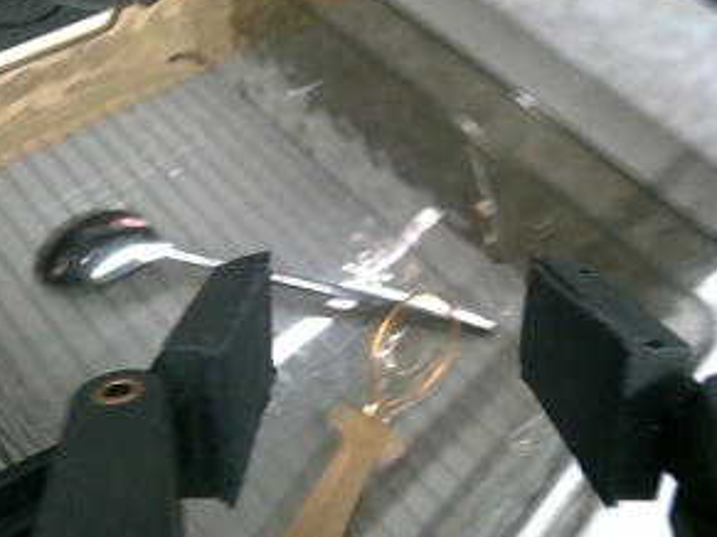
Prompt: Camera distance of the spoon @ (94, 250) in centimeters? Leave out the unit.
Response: 20.1

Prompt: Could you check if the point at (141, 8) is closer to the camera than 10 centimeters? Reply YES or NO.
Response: NO

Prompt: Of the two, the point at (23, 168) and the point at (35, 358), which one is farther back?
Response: point at (23, 168)

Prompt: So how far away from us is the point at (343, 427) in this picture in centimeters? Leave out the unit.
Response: 18.0

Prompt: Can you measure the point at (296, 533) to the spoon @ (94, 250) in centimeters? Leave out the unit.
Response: 12.5

